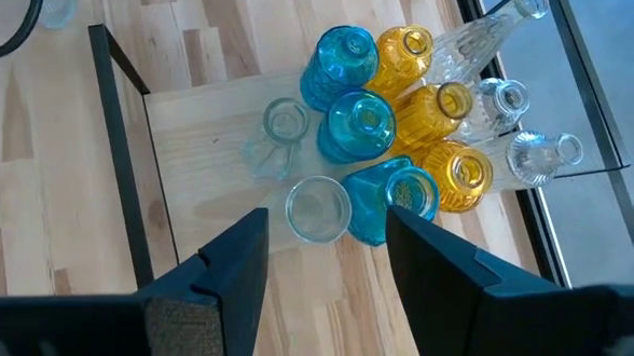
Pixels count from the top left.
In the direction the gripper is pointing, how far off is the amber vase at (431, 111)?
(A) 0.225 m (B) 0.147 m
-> (A) 0.225 m
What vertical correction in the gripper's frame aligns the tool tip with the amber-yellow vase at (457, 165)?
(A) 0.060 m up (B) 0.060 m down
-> (B) 0.060 m down
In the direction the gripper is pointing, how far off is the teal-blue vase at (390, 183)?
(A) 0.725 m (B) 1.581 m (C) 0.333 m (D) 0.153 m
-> (D) 0.153 m
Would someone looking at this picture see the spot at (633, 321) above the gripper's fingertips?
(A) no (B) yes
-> (A) no
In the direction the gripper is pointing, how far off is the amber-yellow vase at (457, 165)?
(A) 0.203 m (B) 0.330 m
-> (A) 0.203 m
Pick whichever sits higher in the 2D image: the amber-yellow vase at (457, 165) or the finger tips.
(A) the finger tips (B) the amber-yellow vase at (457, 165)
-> (B) the amber-yellow vase at (457, 165)
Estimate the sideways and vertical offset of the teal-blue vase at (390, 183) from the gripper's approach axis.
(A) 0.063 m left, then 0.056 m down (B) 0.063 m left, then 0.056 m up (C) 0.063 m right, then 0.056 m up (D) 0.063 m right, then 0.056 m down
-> (D) 0.063 m right, then 0.056 m down
